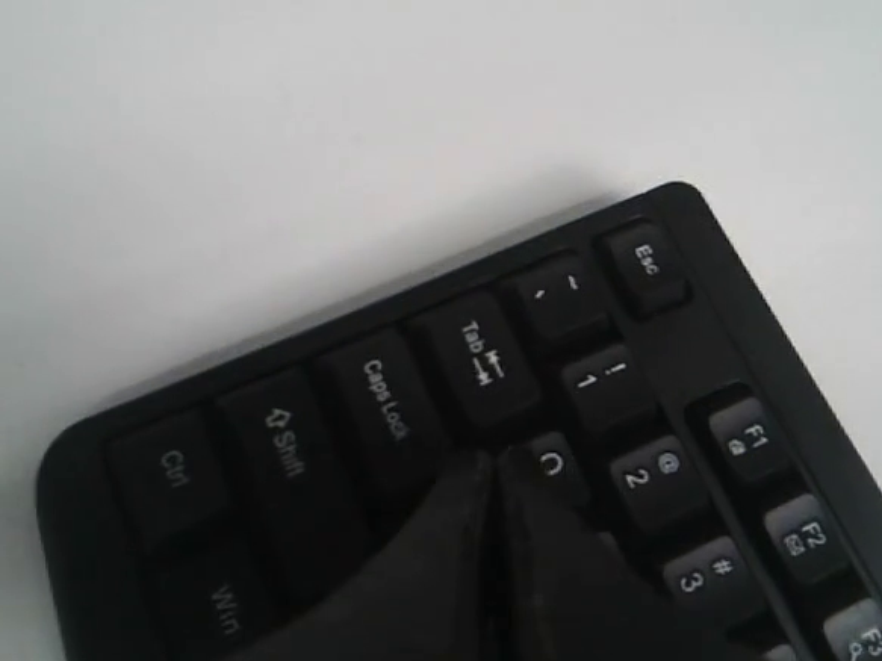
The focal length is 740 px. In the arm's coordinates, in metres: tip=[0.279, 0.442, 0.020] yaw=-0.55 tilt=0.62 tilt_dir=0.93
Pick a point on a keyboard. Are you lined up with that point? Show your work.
Keyboard: at (613, 344)
Going straight down, the gripper lands at: (478, 541)
Offset right in the image ≈ 0.023 m
Offset up in the image ≈ 0.037 m
Image right, in the arm's axes = (cos(yaw), sin(yaw)) = (cos(-0.55), sin(-0.55)) = (0.853, -0.523)
Image up, in the arm's axes = (-sin(yaw), cos(yaw)) = (0.523, 0.853)
Move = offset right * image right + offset up * image up = 0.023 * (0.853, -0.523) + 0.037 * (0.523, 0.853) = (0.039, 0.020) m
Target = tip + move = (0.279, 0.442) + (0.039, 0.020) = (0.318, 0.462) m
Distance to move = sqrt(0.039^2 + 0.020^2) = 0.044 m
Lined up (within 0.02 m)? 0.044 >= 0.02, so no
